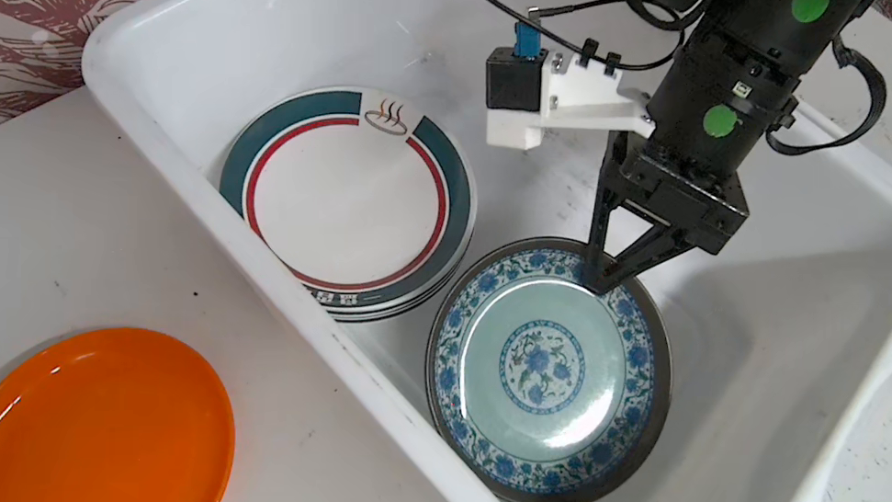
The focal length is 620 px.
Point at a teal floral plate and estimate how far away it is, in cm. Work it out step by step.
Position in the image: (545, 360)
Edge pixels: (460, 280), (641, 461)
Apparent span = sqrt((641 - 460)**2 + (461 - 280)**2) = 256 px
True span ~ 15.0 cm
Depth = focal length * true span / apparent span = 620 * 15.0 / 256 = 36.3 cm
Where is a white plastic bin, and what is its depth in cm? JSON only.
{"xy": [796, 314], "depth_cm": 43.1}
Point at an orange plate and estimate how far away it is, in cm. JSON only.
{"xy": [97, 445], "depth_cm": 37.4}
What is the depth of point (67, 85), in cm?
51.5
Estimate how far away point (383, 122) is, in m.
0.490
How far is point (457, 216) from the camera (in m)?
0.454
